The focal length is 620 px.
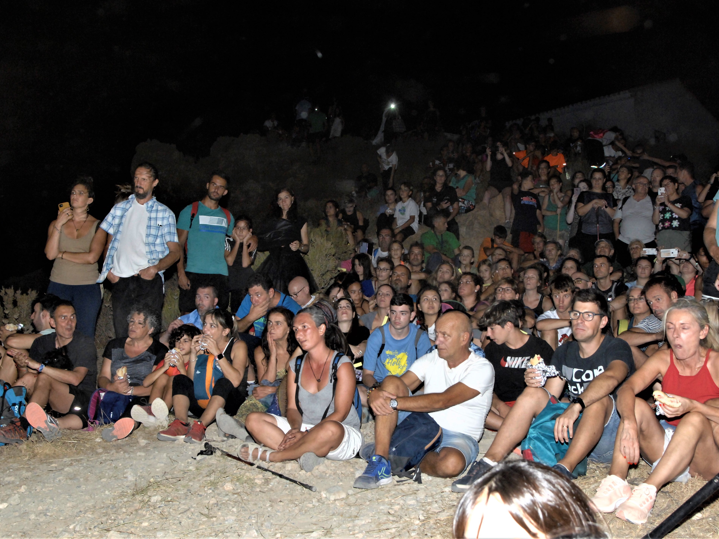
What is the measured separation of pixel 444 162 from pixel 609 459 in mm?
11903

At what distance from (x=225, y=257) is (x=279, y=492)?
3.52m

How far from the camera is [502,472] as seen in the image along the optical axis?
136 centimetres

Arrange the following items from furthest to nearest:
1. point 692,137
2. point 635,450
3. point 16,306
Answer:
point 692,137 > point 16,306 > point 635,450

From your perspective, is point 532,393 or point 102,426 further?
point 102,426

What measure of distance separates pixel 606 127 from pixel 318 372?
14713mm

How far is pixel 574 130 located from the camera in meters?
13.6

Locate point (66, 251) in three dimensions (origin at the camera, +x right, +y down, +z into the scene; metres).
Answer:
(-2.89, -0.18, 6.06)

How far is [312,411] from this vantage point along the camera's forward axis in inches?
185

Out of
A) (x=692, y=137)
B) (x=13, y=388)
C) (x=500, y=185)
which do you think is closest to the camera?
(x=13, y=388)

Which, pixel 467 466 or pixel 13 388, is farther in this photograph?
pixel 13 388

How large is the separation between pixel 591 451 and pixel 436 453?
1011 millimetres

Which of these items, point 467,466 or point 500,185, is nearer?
point 467,466

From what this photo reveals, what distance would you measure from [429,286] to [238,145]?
41.6 feet

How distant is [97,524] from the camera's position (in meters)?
3.60

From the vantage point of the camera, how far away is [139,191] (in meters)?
6.12

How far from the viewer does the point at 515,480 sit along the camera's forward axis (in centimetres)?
133

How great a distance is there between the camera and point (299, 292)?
7.01 metres

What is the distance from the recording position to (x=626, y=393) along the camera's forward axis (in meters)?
3.73

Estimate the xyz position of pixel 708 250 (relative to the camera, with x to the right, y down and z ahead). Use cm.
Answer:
(248, -14, 444)

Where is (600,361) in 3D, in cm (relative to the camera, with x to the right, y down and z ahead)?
(164, 63, 425)

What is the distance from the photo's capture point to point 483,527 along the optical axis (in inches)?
51.8

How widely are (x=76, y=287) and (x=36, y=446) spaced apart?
1774mm
